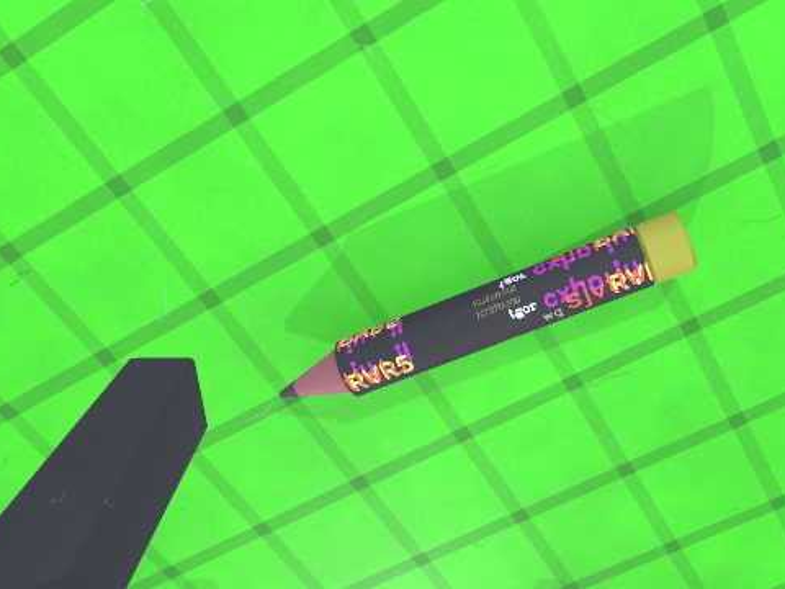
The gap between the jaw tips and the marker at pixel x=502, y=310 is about 3.6 inches.
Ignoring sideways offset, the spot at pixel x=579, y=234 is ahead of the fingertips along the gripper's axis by 4.0 inches.
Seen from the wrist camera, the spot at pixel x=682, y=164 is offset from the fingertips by 1.7 inches to the right.
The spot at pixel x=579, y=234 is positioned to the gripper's right.
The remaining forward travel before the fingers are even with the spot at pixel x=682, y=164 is 4.0 inches.
